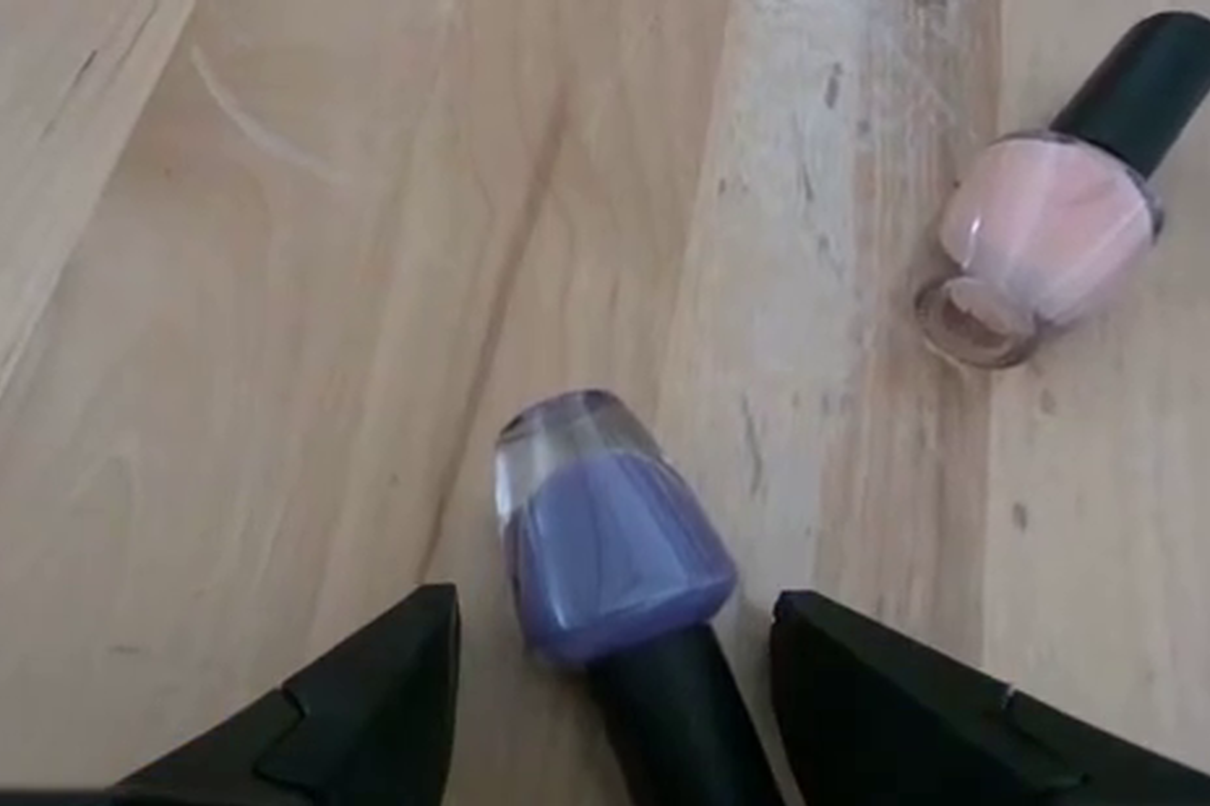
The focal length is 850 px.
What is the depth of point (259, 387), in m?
0.125
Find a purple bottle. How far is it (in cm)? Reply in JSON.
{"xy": [681, 729], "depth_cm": 9.3}
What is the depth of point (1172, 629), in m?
0.106
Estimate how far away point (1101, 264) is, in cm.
10.7
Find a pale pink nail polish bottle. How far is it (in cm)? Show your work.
Pixel: (1052, 220)
Opposite edges: (1010, 137), (1151, 244)
Size in pixels = sqrt((1151 - 1010)^2 + (244 - 137)^2) = 177 px
True size: about 2.3 cm
Distance = focal length * true size / size in pixels = 850 * 2.3 / 177 = 11.0 cm
